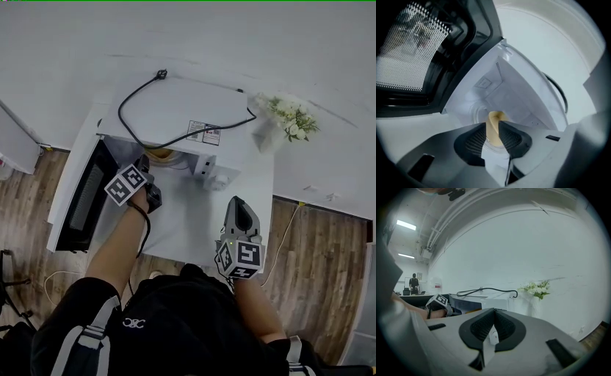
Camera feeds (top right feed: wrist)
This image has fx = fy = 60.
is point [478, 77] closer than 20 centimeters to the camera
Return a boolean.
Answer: True
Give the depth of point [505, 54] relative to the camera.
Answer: It's 10.5 centimeters away.
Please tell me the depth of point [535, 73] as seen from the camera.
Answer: Maybe 9.0 centimeters.
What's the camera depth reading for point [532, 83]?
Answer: Estimated at 9.4 centimeters.
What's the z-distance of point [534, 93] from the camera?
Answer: Somewhere near 10.2 centimeters.
